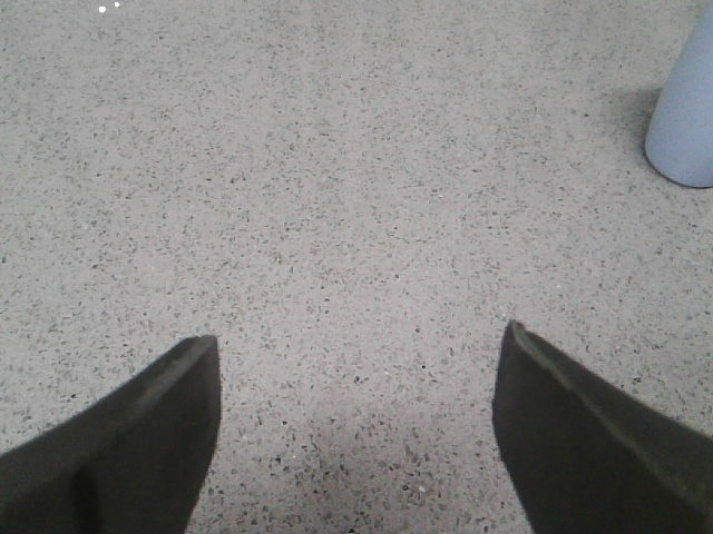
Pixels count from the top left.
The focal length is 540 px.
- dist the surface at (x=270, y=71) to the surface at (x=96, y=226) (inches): 6.3
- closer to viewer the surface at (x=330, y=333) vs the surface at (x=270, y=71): surface at (x=330, y=333)
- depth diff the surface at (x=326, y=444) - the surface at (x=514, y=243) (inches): -2.6
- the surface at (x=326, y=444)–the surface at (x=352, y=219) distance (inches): 4.9
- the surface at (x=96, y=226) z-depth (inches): 12.0
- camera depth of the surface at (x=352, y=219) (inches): 12.4
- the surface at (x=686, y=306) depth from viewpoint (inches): 11.6
